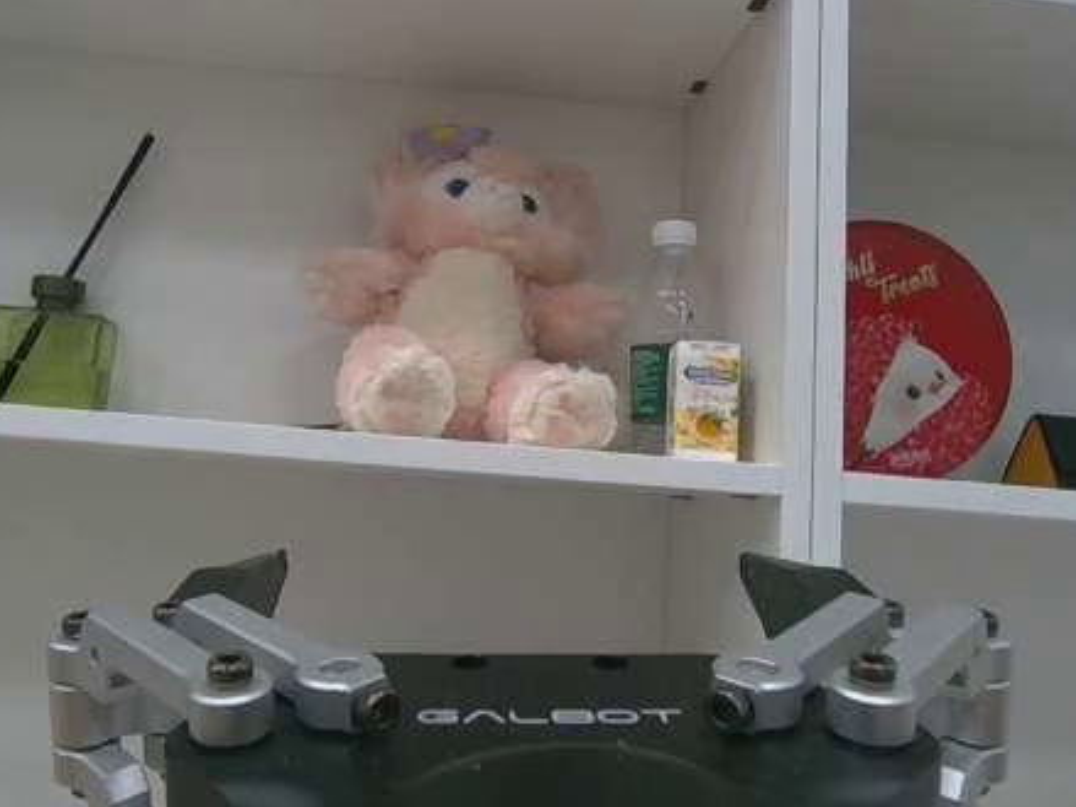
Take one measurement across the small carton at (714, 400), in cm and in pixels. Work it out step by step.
Real size ≈ 4.5 cm
Edges: (671, 399), (742, 401)
Size in the image = √((742 − 671)² + (401 − 399)²) = 71 px
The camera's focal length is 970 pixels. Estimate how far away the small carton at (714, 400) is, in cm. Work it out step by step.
Distance = focal length × real size / size in the image = 970 × 4.5 / 71 = 61.5 cm
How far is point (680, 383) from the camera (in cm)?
61.8
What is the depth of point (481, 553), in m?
0.78
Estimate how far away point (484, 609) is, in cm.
77.1
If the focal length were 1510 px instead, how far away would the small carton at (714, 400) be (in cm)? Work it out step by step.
Distance = focal length × real size / size in the image = 1510 × 4.5 / 71 = 95.7 cm
